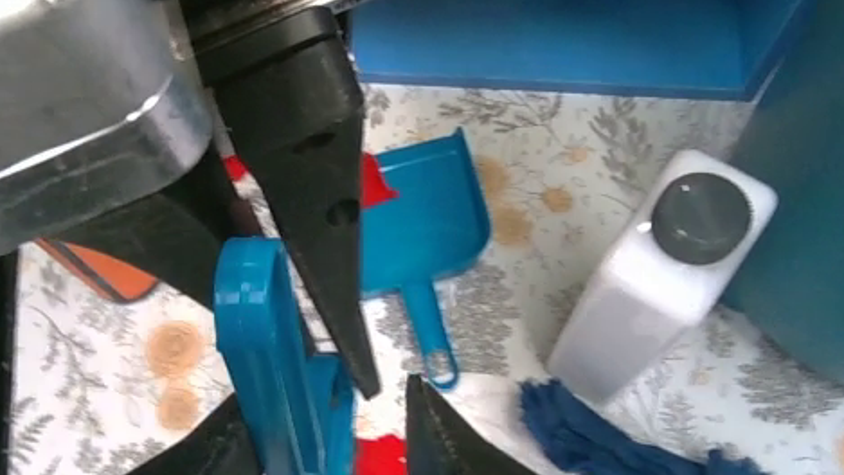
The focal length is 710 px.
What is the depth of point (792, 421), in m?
0.411
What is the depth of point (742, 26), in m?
0.486
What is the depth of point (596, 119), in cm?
49.6
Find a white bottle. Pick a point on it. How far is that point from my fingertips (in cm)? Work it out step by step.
Where the fingertips would meet: pixel (336, 397), depth ≈ 14.9 cm
White bottle: pixel (659, 279), depth ≈ 28.4 cm
Forward = object depth - fingertip depth = 28.4 - 14.9 = 13.5 cm
Right of the fingertips ≈ 12.9 cm
Down from the fingertips ≈ -3.0 cm
Total distance = √(forward² + right² + down²) = √(13.5² + 12.9² + (-3.0)²) = 18.9 cm
